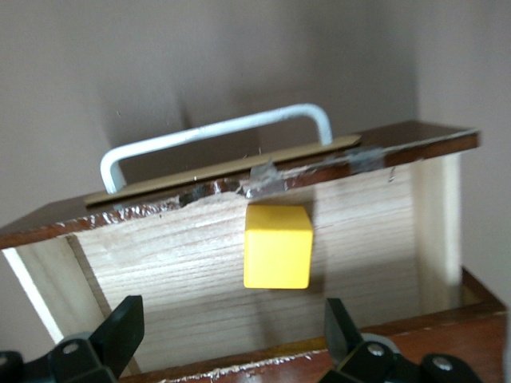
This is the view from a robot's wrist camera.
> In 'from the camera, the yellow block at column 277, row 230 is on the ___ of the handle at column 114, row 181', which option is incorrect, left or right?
Left
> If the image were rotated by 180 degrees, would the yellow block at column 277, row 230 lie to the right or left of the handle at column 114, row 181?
Left
